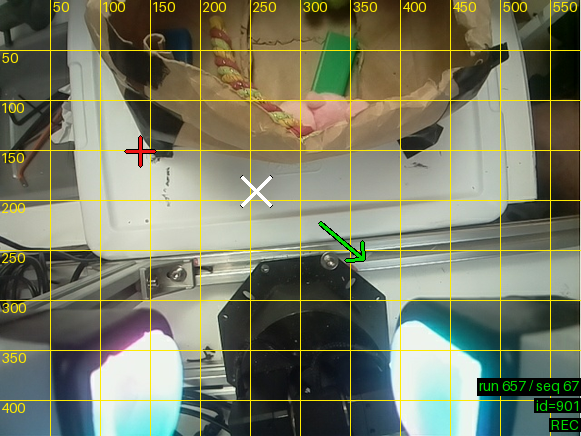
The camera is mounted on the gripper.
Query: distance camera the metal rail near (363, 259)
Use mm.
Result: The metal rail near (363, 259) sits 261 millimetres from the camera.
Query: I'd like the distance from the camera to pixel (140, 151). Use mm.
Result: The image puts pixel (140, 151) at a depth of 255 millimetres.
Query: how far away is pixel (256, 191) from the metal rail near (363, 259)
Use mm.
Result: A straight line from the metal rail near (363, 259) to pixel (256, 191) would be 110 millimetres long.
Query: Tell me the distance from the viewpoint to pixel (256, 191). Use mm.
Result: Seen from the camera, pixel (256, 191) lies at a depth of 255 millimetres.
